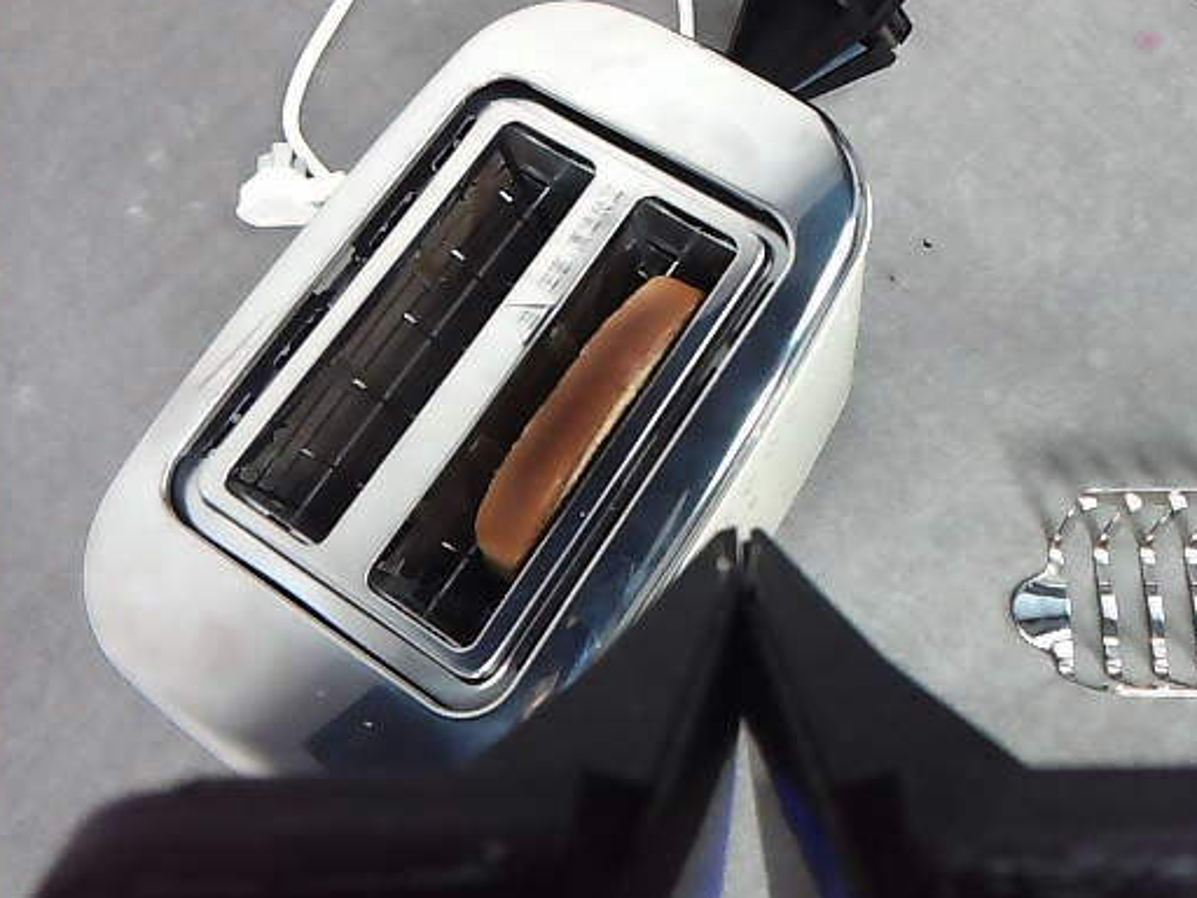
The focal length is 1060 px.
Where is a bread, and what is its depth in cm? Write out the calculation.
Pixel: (632, 342)
Edge pixels: (484, 552), (672, 278)
Size in pixels = sqrt((672 - 484)^2 + (552 - 278)^2) = 332 px
Physical size ≈ 9.5 cm
Distance from the camera = focal length * physical size / size in pixels = 1060 * 9.5 / 332 = 30.3 cm
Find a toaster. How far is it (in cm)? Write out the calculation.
Pixel: (293, 592)
Edge pixels: (220, 760), (779, 89)
Size in pixels = sqrt((779 - 220)^2 + (760 - 89)^2) = 873 px
Physical size ≈ 24.8 cm
Distance from the camera = focal length * physical size / size in pixels = 1060 * 24.8 / 873 = 30.1 cm
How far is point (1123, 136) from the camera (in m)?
0.53
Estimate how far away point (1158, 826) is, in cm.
5.3
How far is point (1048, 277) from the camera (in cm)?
50.5
